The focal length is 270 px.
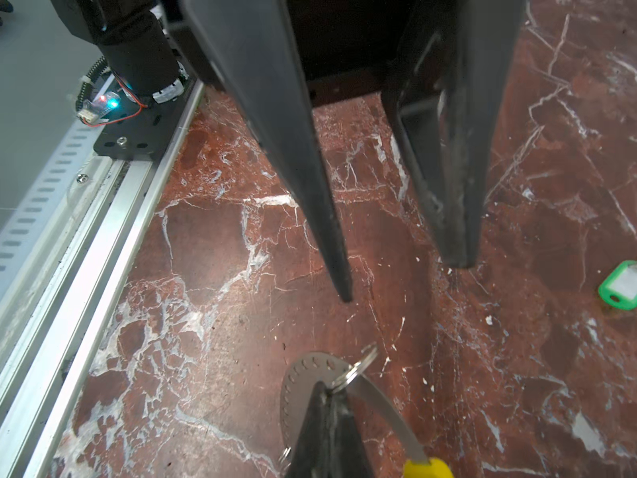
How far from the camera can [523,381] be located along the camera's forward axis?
177 millimetres

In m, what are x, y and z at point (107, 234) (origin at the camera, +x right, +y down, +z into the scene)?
(-0.190, -0.004, 0.247)

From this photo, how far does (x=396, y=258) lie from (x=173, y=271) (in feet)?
0.609

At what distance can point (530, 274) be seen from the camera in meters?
0.209

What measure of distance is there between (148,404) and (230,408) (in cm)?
5.7

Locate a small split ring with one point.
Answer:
(356, 367)

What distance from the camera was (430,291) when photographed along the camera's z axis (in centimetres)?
20.8

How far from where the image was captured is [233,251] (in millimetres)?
233

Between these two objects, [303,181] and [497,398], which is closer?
[303,181]

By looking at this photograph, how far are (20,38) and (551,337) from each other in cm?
71.1

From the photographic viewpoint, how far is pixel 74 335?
0.209 meters

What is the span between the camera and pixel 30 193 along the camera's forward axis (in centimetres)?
27.0

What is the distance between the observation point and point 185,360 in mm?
196

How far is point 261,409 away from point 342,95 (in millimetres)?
182

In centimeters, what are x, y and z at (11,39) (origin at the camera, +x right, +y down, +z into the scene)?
(-43.6, -26.6, 39.6)

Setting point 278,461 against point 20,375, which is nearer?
point 278,461

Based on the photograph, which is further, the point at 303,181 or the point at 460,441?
the point at 460,441

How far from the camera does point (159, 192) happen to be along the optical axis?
0.266 metres
